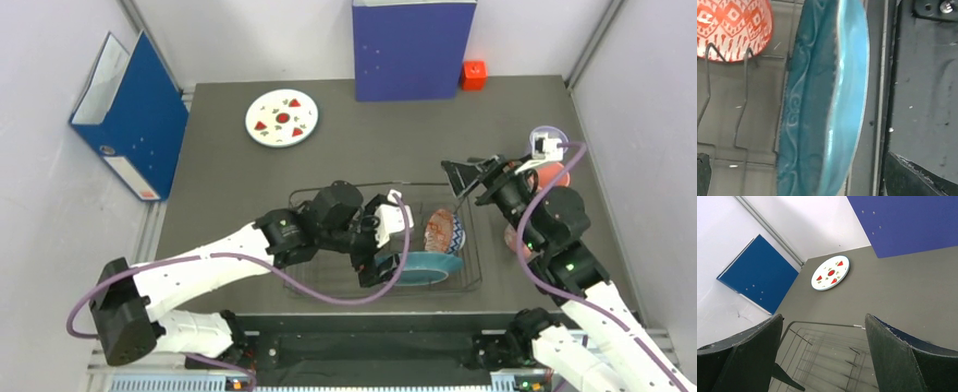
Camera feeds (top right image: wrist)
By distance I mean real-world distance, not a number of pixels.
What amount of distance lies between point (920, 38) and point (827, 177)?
10.46 inches

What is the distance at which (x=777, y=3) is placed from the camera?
0.34 meters

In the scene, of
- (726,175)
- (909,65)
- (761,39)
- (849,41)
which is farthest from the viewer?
(909,65)

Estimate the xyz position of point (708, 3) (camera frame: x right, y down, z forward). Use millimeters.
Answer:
(-112, -88, 276)

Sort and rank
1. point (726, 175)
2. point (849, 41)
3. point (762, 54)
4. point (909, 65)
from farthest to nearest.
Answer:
point (909, 65)
point (762, 54)
point (726, 175)
point (849, 41)

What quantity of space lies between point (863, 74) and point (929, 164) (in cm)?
23.7

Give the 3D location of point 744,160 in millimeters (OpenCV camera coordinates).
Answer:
(-84, 64, 296)

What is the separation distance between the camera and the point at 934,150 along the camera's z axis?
32.8 centimetres

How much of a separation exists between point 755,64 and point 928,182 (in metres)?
0.25

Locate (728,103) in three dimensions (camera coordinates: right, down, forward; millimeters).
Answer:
(-104, 5, 306)

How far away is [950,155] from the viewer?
330 mm

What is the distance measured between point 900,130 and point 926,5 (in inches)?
5.62

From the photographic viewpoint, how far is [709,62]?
1.018 ft

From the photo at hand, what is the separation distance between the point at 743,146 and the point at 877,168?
145mm

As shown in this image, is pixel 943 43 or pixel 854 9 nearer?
pixel 854 9

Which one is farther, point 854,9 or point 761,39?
point 761,39

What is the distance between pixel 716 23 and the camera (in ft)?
0.93

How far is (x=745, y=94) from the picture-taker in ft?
1.01

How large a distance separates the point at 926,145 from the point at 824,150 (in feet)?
0.78

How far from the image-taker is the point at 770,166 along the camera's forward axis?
0.30 meters

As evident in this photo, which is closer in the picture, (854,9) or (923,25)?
(854,9)

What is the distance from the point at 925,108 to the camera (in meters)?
0.34

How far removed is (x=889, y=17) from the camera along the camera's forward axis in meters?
0.36
